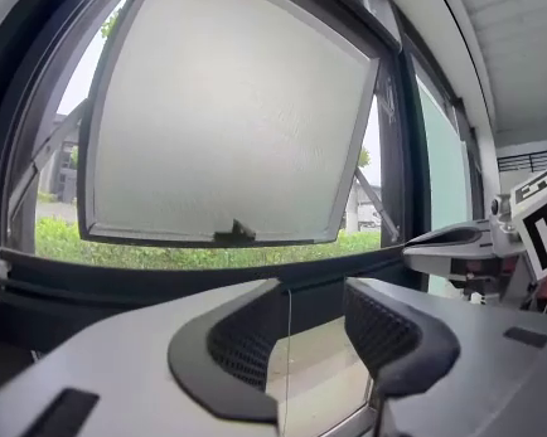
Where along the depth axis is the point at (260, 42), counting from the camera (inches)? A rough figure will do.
16 inches.
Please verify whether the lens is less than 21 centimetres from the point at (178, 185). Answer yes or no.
No.
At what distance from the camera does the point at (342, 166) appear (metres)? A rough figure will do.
0.67 metres.
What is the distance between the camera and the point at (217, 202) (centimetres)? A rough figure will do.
53 centimetres.
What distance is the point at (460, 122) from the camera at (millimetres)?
1267 millimetres.
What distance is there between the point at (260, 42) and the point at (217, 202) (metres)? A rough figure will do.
0.47 metres.
